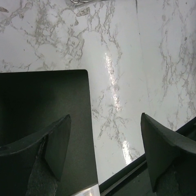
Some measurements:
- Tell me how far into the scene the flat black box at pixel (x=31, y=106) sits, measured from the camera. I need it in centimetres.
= 21.9
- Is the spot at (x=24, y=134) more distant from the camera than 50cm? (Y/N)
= N
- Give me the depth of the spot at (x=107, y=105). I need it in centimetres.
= 28.9
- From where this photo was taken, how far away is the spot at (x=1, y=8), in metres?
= 0.192
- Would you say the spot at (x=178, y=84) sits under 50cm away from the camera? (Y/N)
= Y
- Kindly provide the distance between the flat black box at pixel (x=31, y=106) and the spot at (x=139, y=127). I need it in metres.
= 0.222
